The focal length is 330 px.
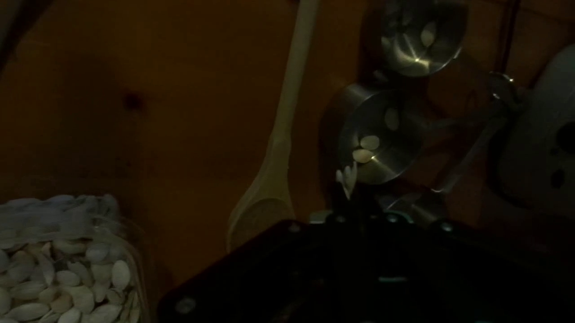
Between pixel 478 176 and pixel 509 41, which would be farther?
pixel 478 176

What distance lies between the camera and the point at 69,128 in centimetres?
19.8

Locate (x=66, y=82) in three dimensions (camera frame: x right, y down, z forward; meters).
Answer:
(-0.127, -0.046, 0.188)

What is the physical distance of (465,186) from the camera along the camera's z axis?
32.2cm

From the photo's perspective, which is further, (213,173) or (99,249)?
(213,173)

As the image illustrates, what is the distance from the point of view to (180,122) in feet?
0.709

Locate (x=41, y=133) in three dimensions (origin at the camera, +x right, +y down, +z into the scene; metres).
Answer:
(-0.146, -0.018, 0.194)

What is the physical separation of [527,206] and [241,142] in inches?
11.13

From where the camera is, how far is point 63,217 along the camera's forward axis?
192 mm

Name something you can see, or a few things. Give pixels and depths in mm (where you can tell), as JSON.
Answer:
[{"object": "clear tub", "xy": [137, 273]}, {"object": "wooden spoon", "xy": [281, 130], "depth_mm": 240}]

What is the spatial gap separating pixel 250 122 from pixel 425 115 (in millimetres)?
129

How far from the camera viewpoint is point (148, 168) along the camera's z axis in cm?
22.2

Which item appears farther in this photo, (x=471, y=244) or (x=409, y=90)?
(x=409, y=90)

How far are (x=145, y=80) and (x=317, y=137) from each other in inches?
4.88

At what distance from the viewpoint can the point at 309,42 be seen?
0.219 meters

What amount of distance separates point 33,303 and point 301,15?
0.243 metres

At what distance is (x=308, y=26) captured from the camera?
0.696 feet

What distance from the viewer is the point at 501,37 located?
0.851ft
